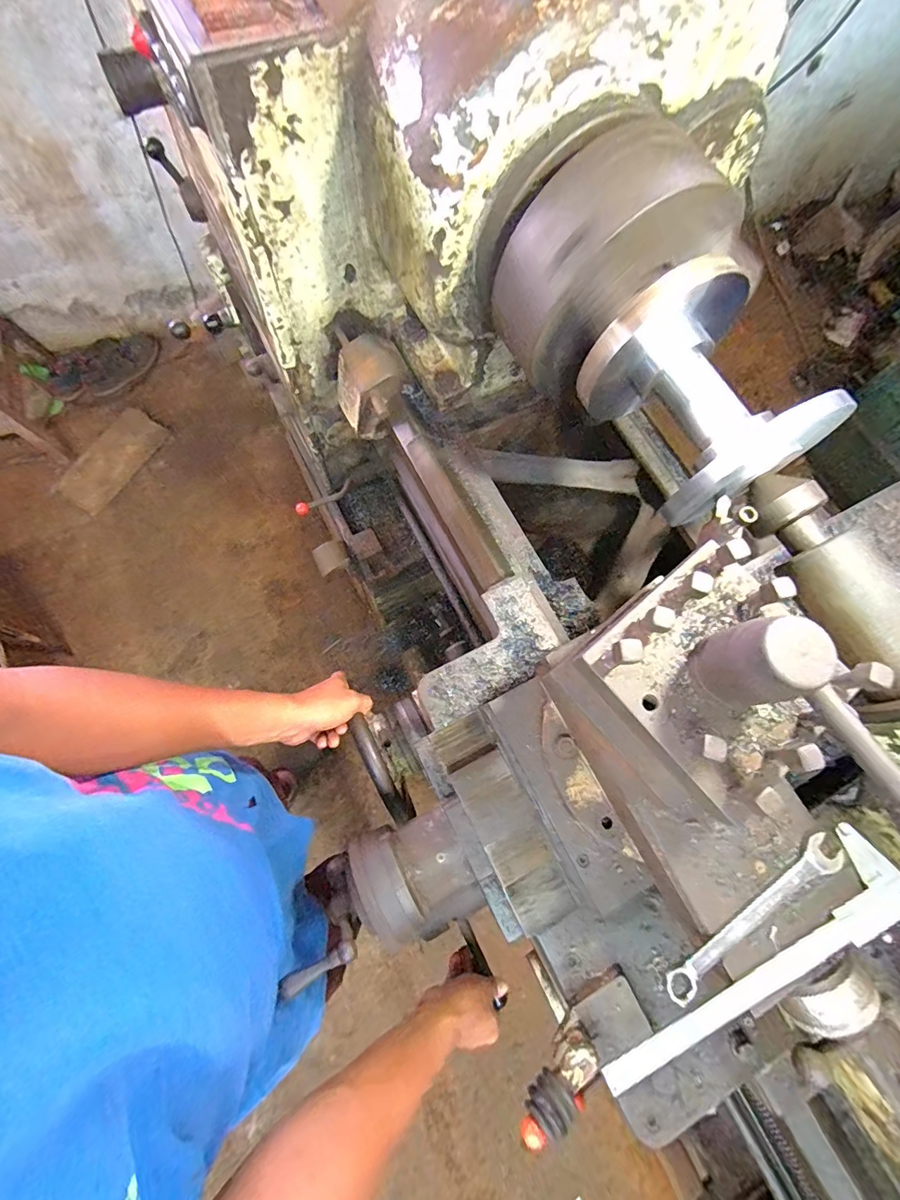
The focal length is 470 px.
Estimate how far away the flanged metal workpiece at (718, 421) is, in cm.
43.7
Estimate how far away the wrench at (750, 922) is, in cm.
37.8
